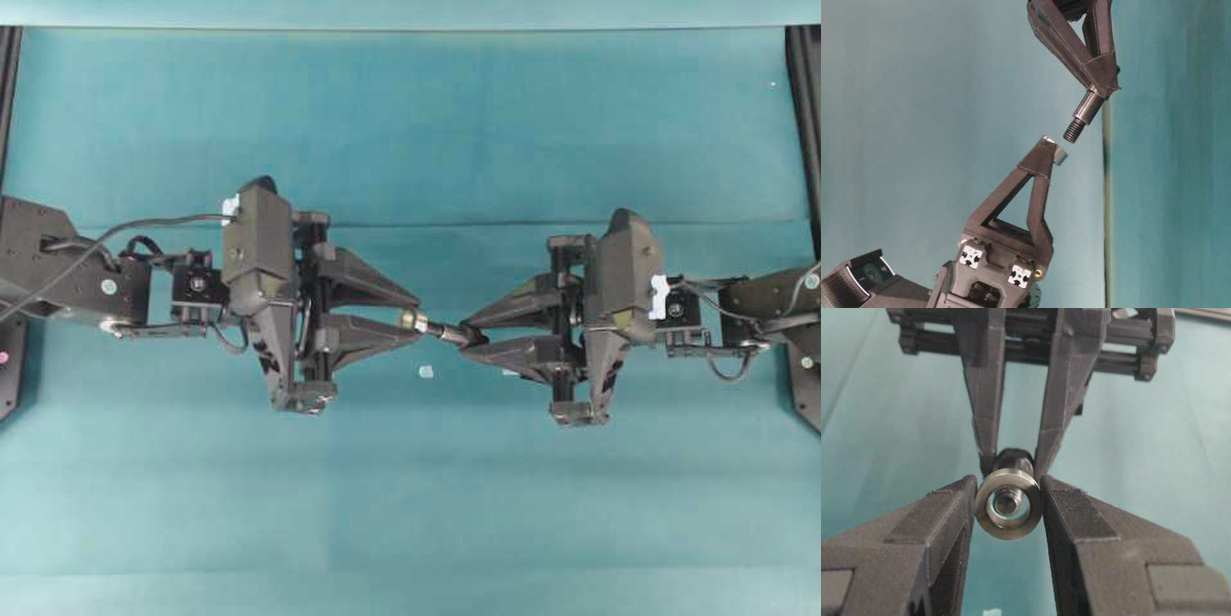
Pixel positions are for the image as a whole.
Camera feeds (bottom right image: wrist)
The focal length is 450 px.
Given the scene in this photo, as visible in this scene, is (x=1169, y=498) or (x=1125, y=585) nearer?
(x=1125, y=585)

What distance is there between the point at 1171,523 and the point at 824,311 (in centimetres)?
36.2

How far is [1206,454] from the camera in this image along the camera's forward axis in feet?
1.226

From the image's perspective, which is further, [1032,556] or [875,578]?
[1032,556]

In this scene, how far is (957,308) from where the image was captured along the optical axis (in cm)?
18.4

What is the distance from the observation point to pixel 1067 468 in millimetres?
341

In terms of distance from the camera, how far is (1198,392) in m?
0.428

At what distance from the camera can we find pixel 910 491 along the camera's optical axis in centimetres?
30.6

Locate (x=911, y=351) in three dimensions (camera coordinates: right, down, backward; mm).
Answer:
(-55, -53, -214)

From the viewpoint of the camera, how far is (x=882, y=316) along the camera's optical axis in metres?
0.431

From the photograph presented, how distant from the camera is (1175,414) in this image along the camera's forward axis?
40.1 cm

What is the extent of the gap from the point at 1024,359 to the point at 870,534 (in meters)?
0.142

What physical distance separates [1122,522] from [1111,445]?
273mm

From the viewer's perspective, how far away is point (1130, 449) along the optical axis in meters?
0.364

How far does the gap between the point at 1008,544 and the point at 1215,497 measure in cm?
16.7

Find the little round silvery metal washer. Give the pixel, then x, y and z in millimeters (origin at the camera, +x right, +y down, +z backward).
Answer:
(1007,503), at (-6, 14, -156)

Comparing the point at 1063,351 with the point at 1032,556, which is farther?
the point at 1032,556

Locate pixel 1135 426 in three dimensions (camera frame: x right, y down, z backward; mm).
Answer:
(92, -30, -382)
